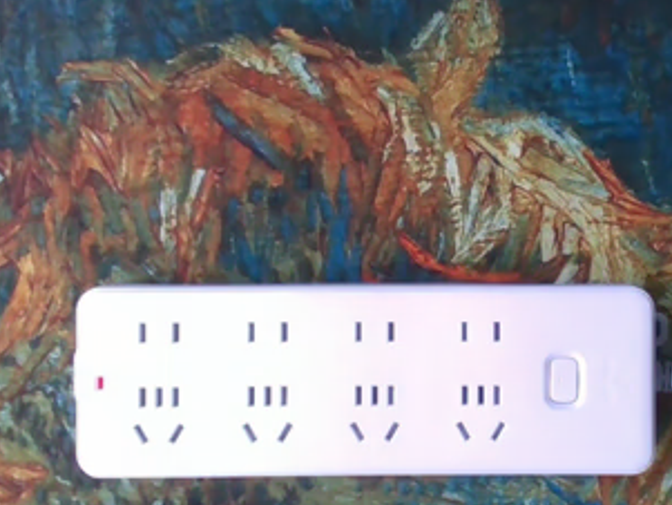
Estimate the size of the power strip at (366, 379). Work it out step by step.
Actual size ≈ 22.8 cm
Edge pixels: (74, 382), (652, 378)
Size in the image = √((652 - 74)² + (382 - 378)²) = 578 px
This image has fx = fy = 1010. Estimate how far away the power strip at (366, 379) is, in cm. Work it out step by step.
Depth = focal length · actual size / size in the image = 1010 · 22.8 / 578 = 39.8 cm
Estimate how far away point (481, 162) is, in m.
0.427
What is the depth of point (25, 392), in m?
0.425
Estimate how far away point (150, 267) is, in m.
0.425
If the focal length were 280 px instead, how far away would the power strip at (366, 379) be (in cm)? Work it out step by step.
Depth = focal length · actual size / size in the image = 280 · 22.8 / 578 = 11.0 cm
